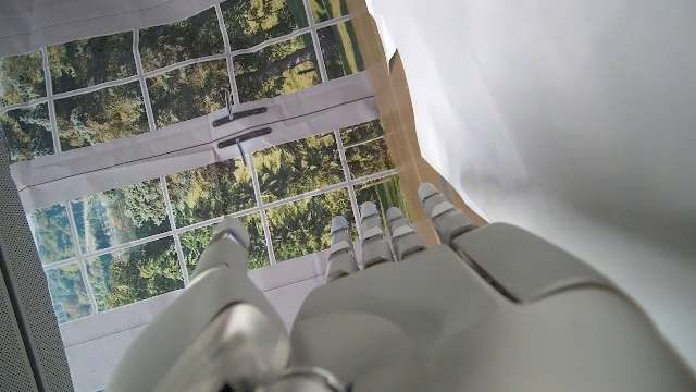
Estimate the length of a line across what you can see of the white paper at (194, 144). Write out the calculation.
True size ~ 9.7 cm
Edges: (188, 121), (200, 166)
Apparent size = sqrt((200 - 188)**2 + (166 - 121)**2) = 47 px
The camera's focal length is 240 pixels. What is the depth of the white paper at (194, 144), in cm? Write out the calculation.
Depth = focal length * true size / apparent size = 240 * 9.7 / 47 = 49.5 cm
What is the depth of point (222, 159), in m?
0.532
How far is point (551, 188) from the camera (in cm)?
11.4
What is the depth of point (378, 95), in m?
0.470
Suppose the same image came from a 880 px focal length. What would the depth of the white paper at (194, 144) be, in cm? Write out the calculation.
Depth = focal length * true size / apparent size = 880 * 9.7 / 47 = 181.6 cm
